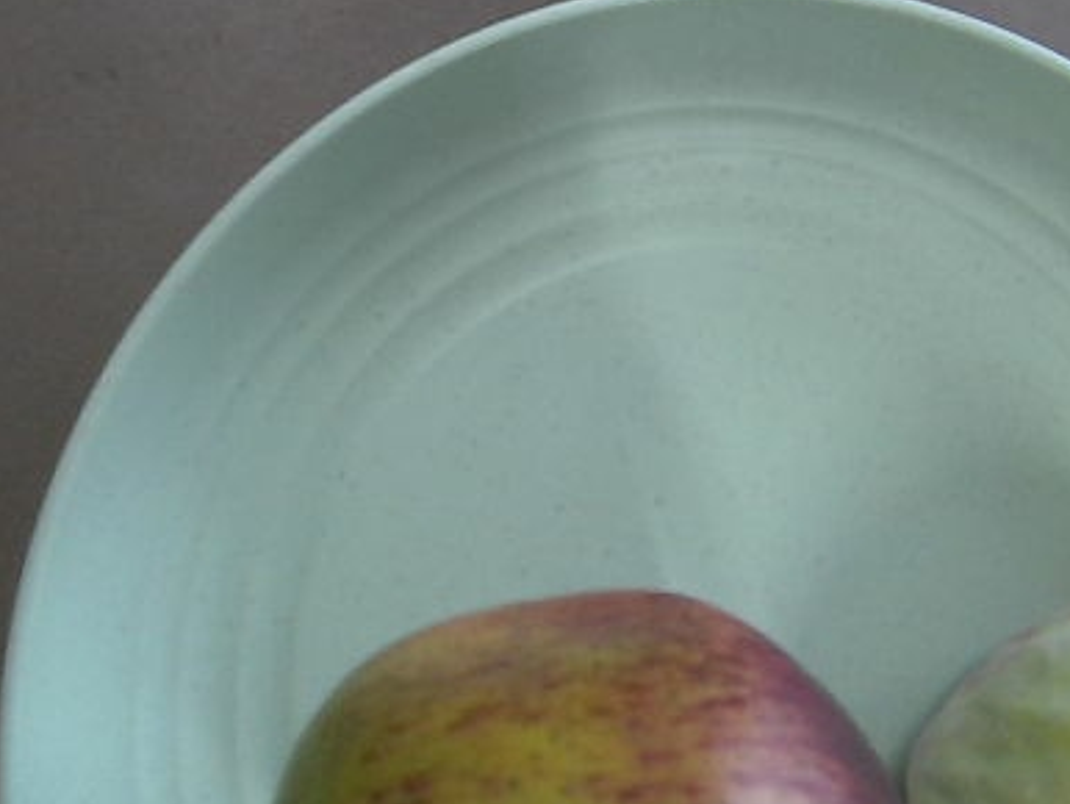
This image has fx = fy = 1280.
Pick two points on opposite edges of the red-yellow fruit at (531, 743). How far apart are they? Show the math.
Actual size ≈ 6.9 cm
Edge pixels: (300, 743), (863, 743)
Apparent size = 863 − 300 = 563 px
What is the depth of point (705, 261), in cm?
22.4
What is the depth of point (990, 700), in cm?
18.9
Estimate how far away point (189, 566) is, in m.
0.199
